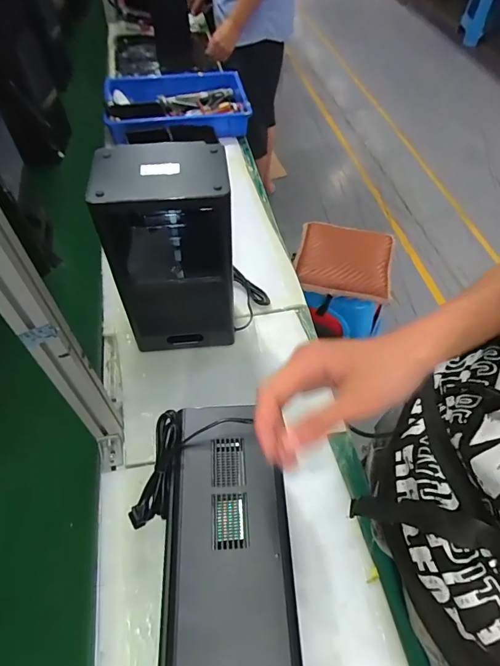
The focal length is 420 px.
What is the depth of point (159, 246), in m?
0.668
